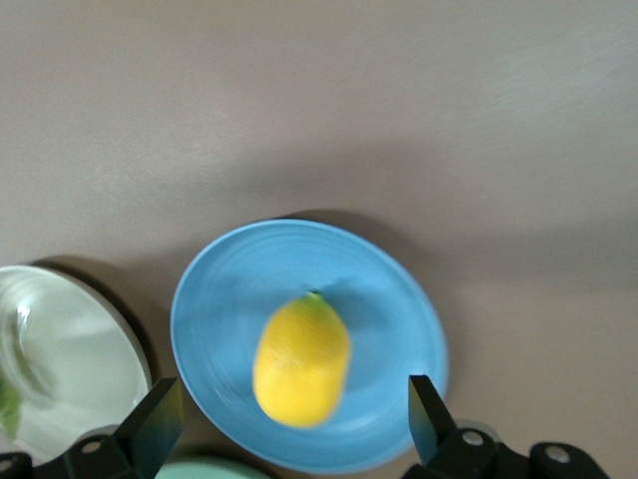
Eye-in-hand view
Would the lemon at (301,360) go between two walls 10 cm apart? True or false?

true

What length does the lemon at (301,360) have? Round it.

approx. 9 cm

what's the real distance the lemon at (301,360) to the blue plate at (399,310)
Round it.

approx. 7 cm

